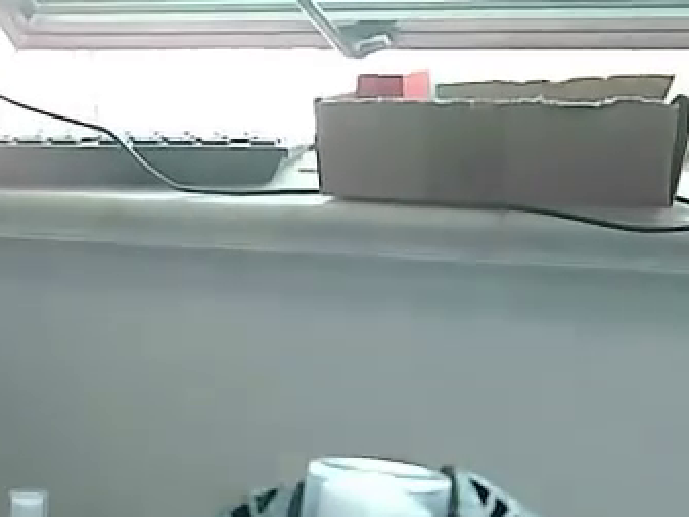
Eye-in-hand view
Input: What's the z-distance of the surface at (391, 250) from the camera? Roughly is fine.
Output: 0.48 m
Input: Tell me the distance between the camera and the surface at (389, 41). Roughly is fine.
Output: 0.89 m
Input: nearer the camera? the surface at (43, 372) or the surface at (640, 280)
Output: the surface at (640, 280)
